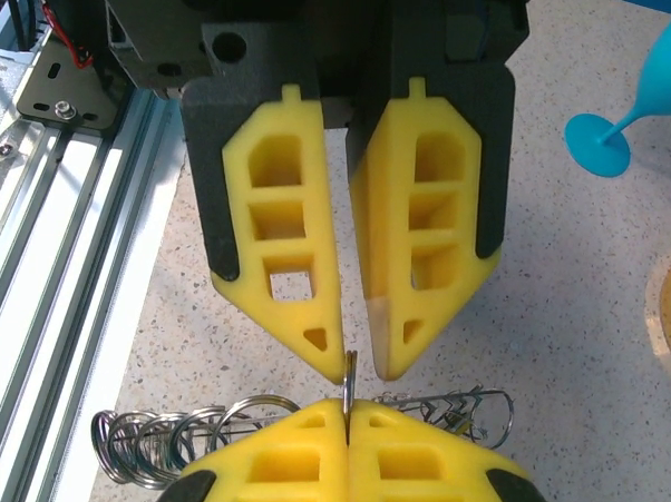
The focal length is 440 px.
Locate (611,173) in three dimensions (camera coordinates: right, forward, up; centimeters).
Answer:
(27.5, 42.9, 7.8)

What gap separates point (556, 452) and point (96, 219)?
381 millimetres

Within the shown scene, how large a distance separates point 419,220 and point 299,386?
228 mm

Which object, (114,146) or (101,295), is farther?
(114,146)

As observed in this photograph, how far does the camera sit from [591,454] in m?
0.321

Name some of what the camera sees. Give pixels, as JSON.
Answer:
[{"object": "keyring", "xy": [208, 435]}]

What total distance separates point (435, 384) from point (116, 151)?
0.991ft

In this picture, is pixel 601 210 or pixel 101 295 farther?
pixel 601 210

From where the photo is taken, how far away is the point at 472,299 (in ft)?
1.149

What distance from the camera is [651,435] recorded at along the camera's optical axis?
13.21 inches

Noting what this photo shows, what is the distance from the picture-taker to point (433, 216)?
0.100 meters

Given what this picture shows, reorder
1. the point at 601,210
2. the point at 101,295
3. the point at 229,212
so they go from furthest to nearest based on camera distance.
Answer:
the point at 601,210, the point at 101,295, the point at 229,212

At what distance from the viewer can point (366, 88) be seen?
0.107 metres

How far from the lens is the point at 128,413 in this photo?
26.8 centimetres

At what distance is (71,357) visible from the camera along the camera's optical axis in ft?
0.934

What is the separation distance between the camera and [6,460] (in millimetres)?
256

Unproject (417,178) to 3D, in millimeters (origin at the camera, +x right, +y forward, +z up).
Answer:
(19, 101, 17)

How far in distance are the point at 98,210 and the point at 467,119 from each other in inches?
12.12
